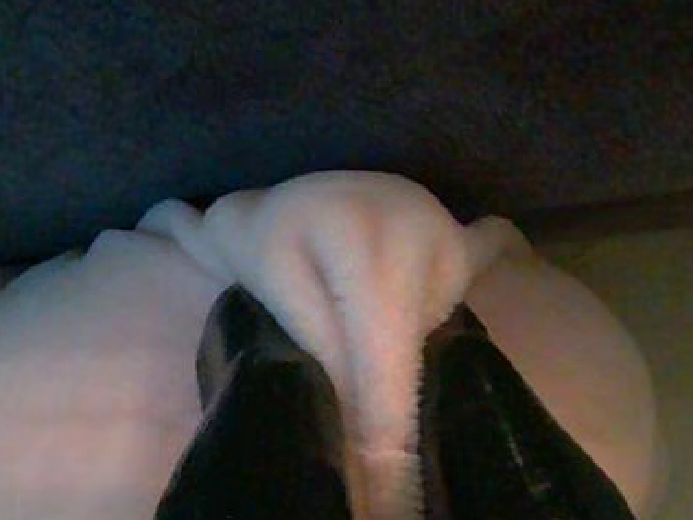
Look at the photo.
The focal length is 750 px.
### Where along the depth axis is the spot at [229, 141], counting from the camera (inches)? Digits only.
3.8

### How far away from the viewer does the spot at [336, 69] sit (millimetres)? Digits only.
81

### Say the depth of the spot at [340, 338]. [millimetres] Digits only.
74

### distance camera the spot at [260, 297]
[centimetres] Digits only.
8.1

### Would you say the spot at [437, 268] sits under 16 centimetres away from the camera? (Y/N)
Y

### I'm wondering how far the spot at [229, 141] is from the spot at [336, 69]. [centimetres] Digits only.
2.1

